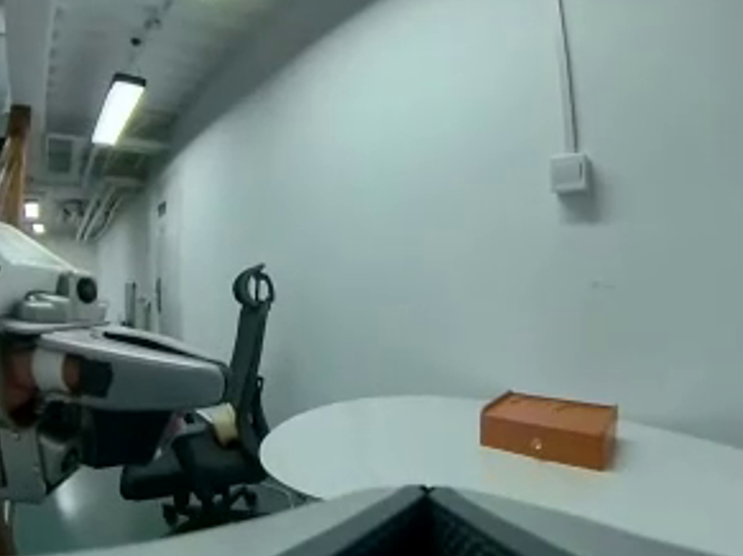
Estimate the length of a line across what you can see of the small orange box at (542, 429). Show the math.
Physical size ≈ 25.6 cm
Endpoints: (480, 421), (614, 440)
Size in the image = sqrt((614 - 480)^2 + (440 - 421)^2) = 135 px
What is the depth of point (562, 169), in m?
0.851
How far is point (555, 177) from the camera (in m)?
0.866
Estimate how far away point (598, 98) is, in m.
0.819
